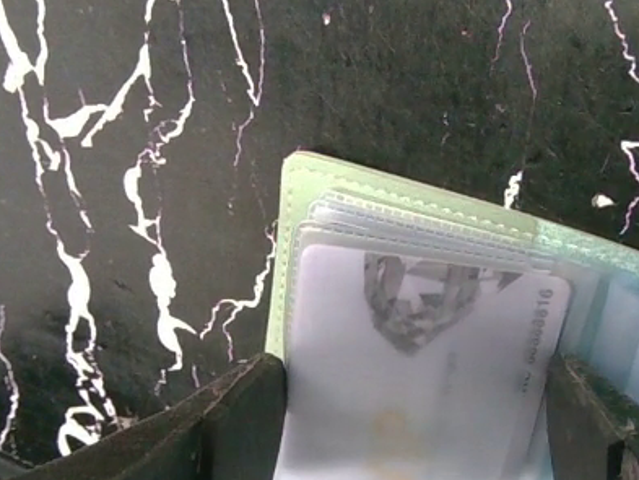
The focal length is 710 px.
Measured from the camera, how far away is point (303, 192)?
0.546 ft

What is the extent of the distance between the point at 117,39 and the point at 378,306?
0.09 metres

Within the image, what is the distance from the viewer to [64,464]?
0.09 m

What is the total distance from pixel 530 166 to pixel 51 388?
0.18 meters

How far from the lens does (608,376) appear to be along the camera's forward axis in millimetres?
132

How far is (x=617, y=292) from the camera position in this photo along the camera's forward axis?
13.0 centimetres

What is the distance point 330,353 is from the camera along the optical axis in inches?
5.89

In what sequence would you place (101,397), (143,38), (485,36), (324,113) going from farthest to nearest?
1. (101,397)
2. (143,38)
3. (324,113)
4. (485,36)

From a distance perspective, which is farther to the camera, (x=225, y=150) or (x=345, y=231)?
(x=225, y=150)

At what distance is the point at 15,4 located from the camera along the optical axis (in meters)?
0.20

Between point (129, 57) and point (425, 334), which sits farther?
point (129, 57)

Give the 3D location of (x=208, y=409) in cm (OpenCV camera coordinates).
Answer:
(-1.6, 2.6, 11.1)

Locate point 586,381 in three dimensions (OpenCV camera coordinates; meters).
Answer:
(0.046, 0.024, 0.115)

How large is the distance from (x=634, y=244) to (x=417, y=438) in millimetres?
63

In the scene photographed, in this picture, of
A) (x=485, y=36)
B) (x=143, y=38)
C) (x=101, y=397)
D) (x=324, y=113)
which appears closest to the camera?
(x=485, y=36)

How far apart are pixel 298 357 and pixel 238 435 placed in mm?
36

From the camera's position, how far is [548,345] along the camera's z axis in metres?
0.14

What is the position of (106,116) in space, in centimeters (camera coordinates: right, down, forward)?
(-5.3, -3.1, 19.3)

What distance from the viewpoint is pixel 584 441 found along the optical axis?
0.333 feet

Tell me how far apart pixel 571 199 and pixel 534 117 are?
0.02 metres

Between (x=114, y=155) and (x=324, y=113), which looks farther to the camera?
(x=114, y=155)

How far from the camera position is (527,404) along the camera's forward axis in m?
0.14

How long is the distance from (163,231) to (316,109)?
6.0cm
